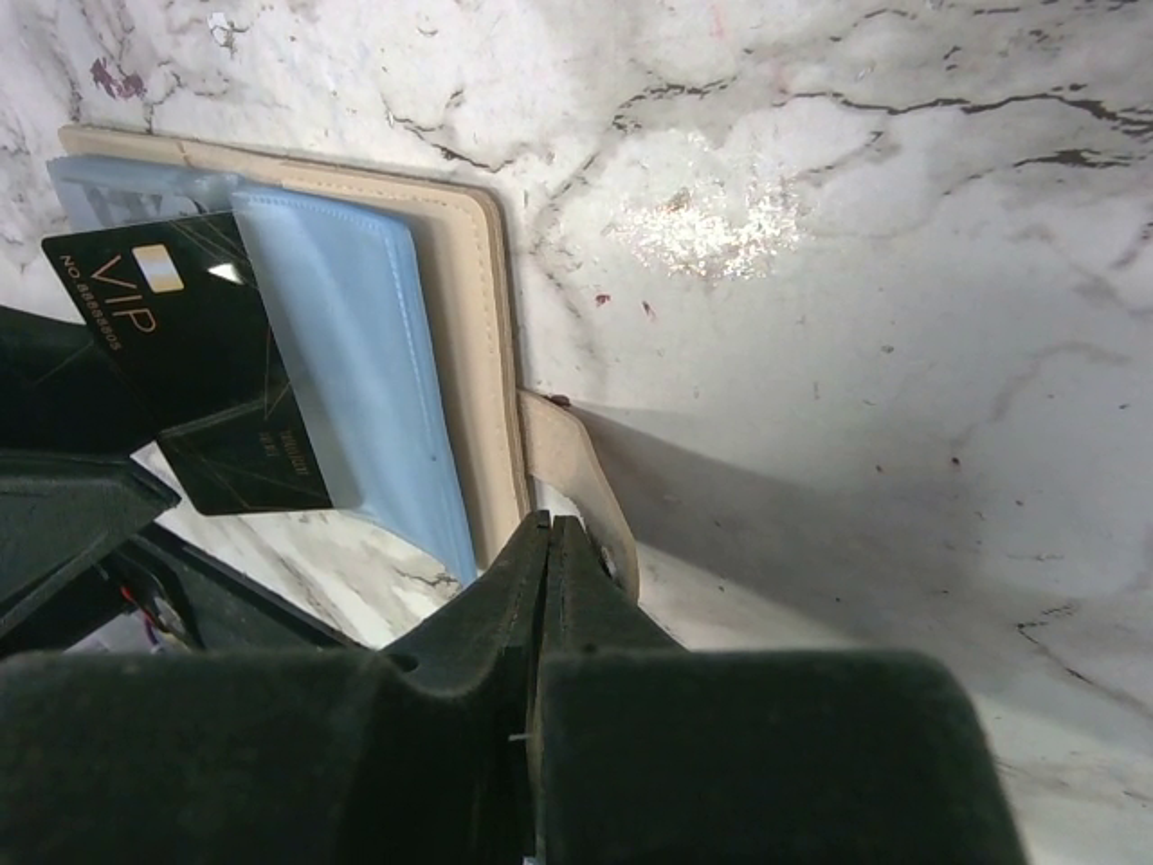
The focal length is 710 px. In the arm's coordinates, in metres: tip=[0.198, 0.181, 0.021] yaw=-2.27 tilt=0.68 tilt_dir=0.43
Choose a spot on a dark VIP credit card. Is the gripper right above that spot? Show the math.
Dark VIP credit card: pixel (166, 296)
Going straight down, the gripper lands at: (583, 504)
Gap right in the picture ≈ -0.093 m
Gap up in the picture ≈ 0.039 m
Picture right, in the arm's axes = (cos(yaw), sin(yaw)) = (cos(-2.27), sin(-2.27)) = (-0.644, -0.765)
Picture up, in the arm's axes = (-sin(yaw), cos(yaw)) = (0.765, -0.644)
Move = gap right × picture right + gap up × picture up = -0.093 × (-0.644, -0.765) + 0.039 × (0.765, -0.644) = (0.090, 0.046) m
Goal = tip + move = (0.198, 0.181) + (0.090, 0.046) = (0.288, 0.227) m
Distance to move = √(0.090² + 0.046²) = 0.101 m
Lined up (within 0.02 m)? 0.101 ≥ 0.02, so no
